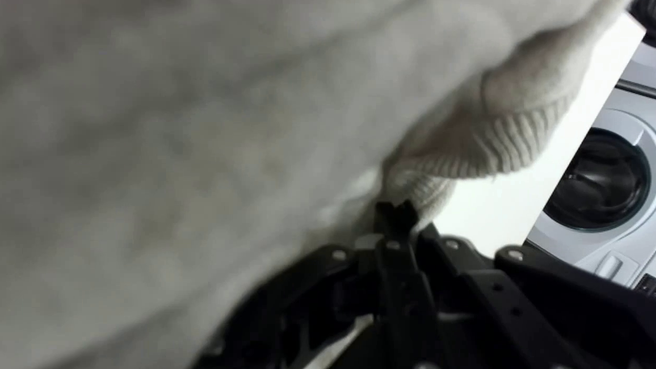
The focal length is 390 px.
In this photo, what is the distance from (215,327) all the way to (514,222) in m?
0.384

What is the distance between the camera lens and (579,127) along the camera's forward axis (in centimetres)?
37.9

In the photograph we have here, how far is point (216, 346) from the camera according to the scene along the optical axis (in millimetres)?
84

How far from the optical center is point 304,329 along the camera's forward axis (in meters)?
0.110

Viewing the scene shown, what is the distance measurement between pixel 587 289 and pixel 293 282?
7.9 centimetres

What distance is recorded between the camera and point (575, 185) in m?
1.737

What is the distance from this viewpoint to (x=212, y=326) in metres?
0.090

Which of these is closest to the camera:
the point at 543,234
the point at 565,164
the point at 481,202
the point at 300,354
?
the point at 300,354

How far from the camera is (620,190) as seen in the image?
1.574 meters

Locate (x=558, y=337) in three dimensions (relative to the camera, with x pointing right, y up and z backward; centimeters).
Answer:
(4.6, -3.1, -7.8)

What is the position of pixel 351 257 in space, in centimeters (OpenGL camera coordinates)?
(0.7, -2.3, -12.1)

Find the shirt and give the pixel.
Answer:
(199, 133)

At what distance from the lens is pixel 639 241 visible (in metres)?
1.398

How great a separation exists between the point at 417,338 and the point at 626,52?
1.337 ft

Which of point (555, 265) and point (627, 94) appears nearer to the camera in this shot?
point (555, 265)

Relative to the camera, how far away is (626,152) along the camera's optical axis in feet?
4.792

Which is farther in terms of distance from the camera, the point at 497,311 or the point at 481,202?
the point at 481,202

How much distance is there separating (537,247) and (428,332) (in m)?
1.829
